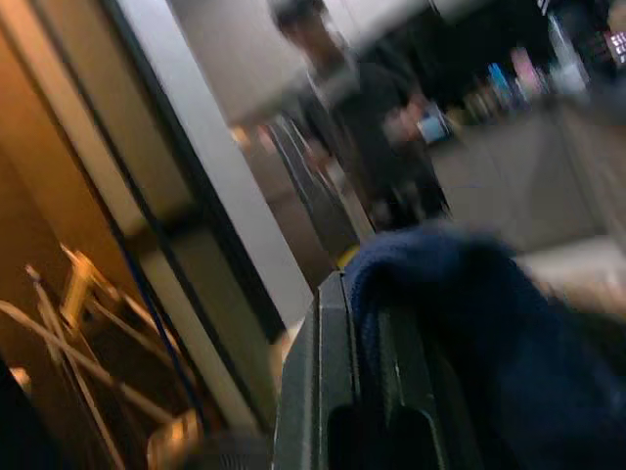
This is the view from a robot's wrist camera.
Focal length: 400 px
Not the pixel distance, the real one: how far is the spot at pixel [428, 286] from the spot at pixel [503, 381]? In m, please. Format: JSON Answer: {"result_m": 0.026}
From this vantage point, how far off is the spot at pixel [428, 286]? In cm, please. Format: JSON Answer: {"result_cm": 8.3}
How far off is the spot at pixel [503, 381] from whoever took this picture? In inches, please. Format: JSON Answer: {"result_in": 3.3}
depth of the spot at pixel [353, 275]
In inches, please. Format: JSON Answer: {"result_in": 3.3}
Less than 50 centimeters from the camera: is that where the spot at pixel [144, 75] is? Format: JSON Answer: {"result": false}
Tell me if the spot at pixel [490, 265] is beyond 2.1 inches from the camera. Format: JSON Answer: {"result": true}
